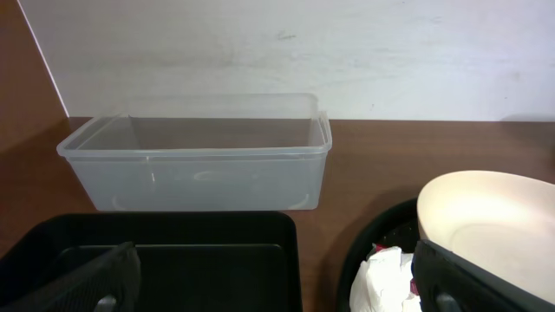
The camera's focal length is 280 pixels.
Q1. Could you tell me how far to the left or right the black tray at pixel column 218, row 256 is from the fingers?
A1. left: 62 millimeters

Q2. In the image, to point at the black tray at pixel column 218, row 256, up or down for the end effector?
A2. down

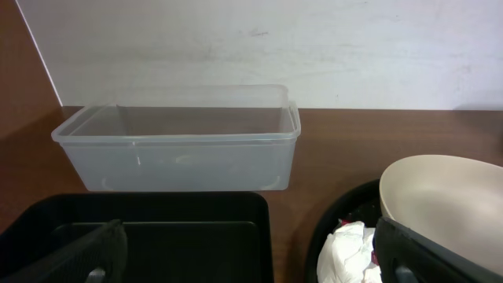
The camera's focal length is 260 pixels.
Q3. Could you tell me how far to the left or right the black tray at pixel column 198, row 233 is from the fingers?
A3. left: 62 millimeters

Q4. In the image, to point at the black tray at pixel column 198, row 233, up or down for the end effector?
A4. down

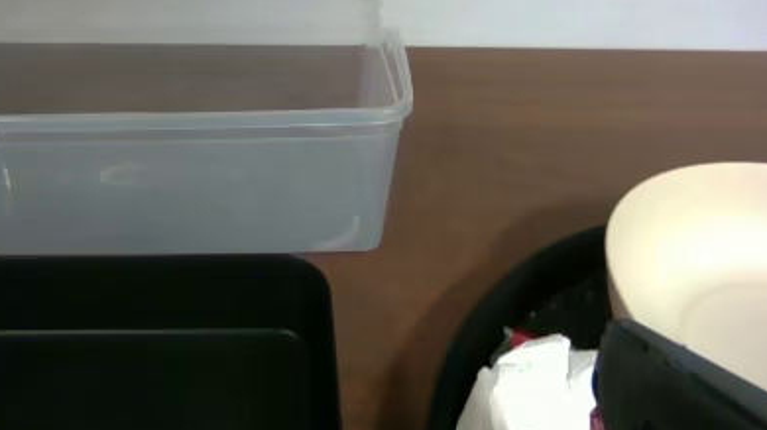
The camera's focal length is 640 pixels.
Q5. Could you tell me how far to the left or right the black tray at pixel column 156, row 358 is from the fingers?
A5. left: 62 millimeters

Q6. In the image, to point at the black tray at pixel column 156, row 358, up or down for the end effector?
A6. down

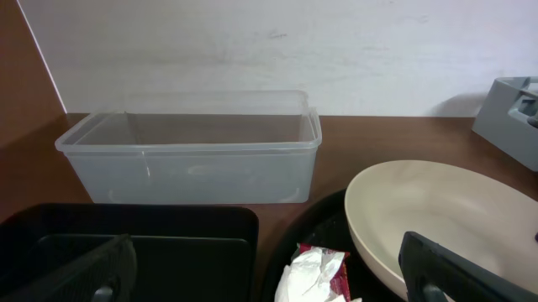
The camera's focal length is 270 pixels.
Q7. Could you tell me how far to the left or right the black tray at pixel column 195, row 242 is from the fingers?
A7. left: 83 millimeters

